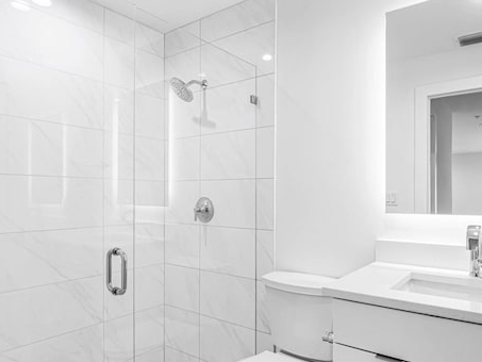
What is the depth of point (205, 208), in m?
1.765
